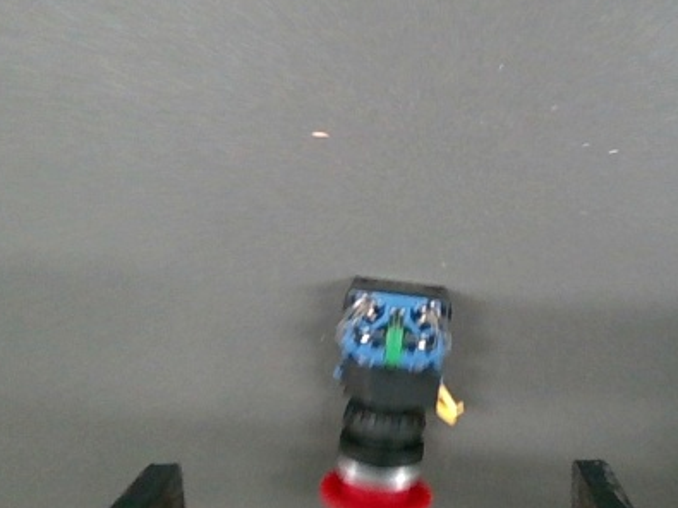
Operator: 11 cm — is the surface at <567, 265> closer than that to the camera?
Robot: no
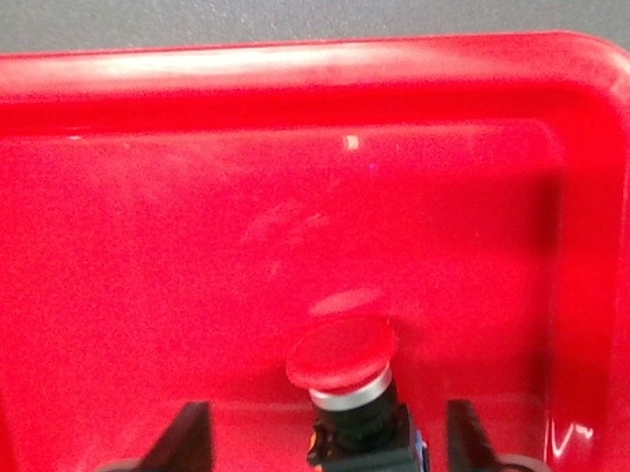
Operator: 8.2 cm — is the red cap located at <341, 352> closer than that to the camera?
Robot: no
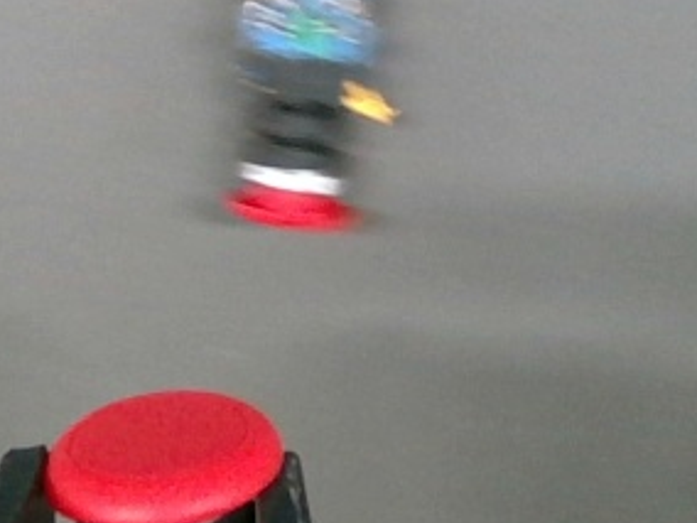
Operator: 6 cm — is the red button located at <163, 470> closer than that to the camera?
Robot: no
